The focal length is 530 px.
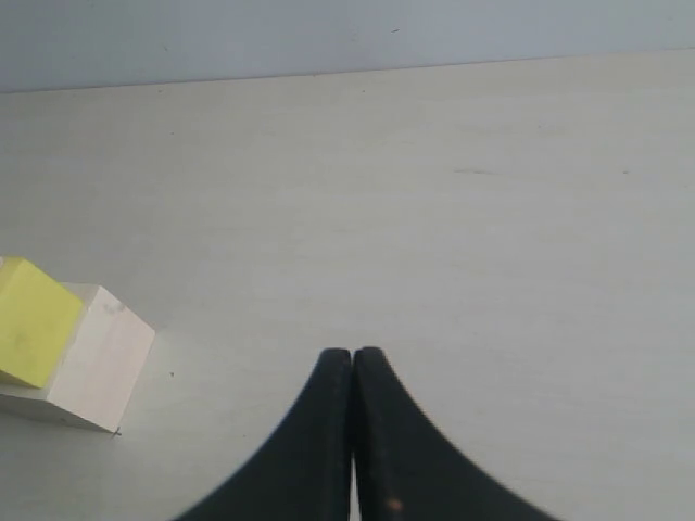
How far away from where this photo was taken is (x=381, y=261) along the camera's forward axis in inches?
17.10

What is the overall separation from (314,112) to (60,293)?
30.5 cm

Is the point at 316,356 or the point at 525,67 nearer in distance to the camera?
the point at 316,356

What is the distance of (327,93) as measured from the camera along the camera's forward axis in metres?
0.563

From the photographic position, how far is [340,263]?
44.1 centimetres

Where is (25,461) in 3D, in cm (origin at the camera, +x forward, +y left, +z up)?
(39.9, 23.7, -16.5)

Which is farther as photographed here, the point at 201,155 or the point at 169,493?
the point at 201,155

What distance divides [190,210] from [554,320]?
33.2 centimetres

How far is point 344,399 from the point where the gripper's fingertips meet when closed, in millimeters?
28

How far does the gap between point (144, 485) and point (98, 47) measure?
466 mm

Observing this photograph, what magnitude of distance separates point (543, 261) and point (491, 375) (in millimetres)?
99

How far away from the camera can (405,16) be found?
51.1 centimetres

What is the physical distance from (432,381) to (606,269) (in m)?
0.152

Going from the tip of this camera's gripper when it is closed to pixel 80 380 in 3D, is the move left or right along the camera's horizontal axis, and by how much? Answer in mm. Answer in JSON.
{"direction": "left", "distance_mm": 176}

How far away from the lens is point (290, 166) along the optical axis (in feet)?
1.689

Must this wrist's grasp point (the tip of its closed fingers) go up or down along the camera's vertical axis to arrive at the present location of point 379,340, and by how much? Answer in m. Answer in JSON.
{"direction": "down", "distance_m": 0.041}

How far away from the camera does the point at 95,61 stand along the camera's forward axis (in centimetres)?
61.7

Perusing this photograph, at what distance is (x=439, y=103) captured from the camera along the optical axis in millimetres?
522

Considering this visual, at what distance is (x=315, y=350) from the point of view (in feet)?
1.320

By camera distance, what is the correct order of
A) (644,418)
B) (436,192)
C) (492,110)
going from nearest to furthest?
1. (644,418)
2. (436,192)
3. (492,110)

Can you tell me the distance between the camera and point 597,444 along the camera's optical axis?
1.083 feet

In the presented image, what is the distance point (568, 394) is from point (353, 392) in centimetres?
29.8

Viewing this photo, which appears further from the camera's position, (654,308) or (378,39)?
(378,39)

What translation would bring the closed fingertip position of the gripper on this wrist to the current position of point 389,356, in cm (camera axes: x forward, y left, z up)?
(26.8, -3.0, -5.1)

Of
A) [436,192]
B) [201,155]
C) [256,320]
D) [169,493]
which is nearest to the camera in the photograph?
[169,493]

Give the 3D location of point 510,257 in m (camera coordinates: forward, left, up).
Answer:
(0.413, -0.127, -0.014)

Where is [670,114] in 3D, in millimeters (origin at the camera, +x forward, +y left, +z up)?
(460, -276, 106)
